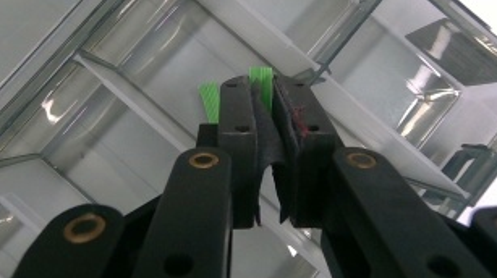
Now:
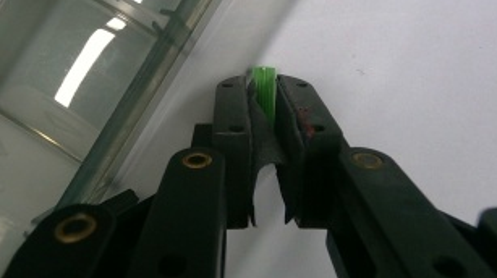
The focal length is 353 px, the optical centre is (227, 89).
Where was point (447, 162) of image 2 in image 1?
out of view
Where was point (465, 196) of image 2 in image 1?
out of view
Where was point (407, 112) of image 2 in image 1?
out of view
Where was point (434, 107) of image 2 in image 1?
out of view
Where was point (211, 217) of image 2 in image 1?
on the gripper
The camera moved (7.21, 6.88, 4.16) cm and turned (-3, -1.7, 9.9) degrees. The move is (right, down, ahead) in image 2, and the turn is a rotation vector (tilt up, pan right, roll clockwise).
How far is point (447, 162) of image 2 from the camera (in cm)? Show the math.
Match in image 1: out of view, so can't triangulate
Estimated depth: about 11.0 cm
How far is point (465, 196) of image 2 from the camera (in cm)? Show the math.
Match in image 1: out of view, so can't triangulate
Estimated depth: about 11.0 cm
